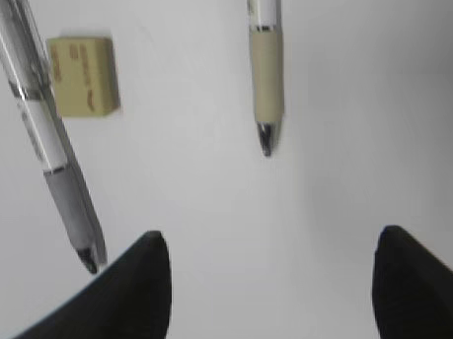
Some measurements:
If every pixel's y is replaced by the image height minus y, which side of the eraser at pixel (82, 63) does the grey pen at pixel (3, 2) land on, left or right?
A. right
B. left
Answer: B
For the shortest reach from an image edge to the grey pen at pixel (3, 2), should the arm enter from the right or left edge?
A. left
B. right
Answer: A
